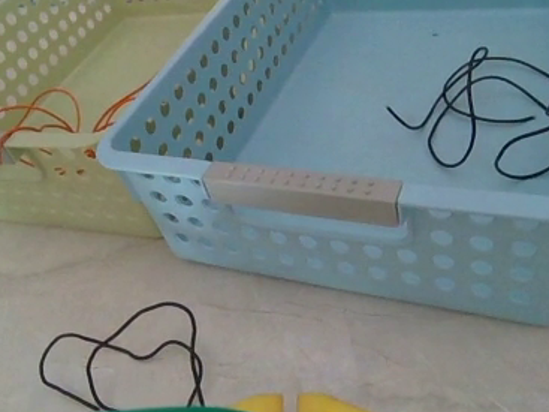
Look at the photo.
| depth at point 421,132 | 34.9 centimetres. |
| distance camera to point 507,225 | 20.0 centimetres. |
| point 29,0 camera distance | 47.8 centimetres. |
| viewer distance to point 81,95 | 48.7 centimetres. |
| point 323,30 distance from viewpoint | 46.5 centimetres. |
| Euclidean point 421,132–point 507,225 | 15.7 centimetres. |
